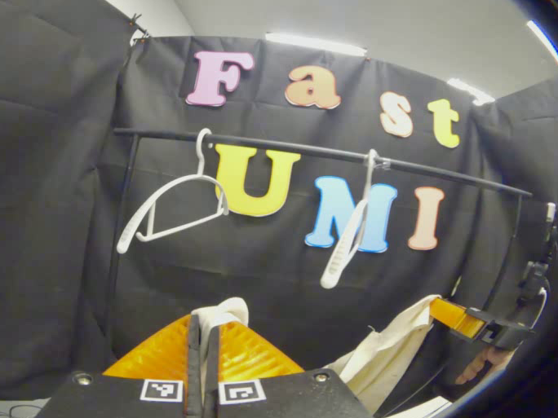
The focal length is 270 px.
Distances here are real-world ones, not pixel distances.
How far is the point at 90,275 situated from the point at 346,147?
1.37 m

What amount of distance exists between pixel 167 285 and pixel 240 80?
1.12 meters

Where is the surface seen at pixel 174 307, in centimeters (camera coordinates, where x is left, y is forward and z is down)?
(43.0, 102.8, 51.7)

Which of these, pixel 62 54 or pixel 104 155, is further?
pixel 104 155

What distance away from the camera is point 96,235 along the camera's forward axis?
0.96 metres

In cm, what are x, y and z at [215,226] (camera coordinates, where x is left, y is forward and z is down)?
(25.5, 104.1, 8.5)

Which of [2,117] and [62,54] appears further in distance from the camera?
[62,54]

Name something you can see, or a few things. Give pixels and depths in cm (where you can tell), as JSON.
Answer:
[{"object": "garment", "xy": [222, 314]}, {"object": "black rail", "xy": [332, 153], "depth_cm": 45.8}, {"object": "cloth", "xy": [381, 357]}]

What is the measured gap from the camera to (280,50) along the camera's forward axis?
43.11 inches

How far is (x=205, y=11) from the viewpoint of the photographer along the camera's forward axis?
2.08 metres

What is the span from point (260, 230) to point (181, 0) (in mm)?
2909

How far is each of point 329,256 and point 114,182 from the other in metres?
1.00

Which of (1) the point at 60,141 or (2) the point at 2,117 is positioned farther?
(1) the point at 60,141

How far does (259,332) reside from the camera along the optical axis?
1.07m

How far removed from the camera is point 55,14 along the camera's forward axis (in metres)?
0.45

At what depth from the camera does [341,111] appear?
112.8cm

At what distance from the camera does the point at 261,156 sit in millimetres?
1076

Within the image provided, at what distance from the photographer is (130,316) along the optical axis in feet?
3.32
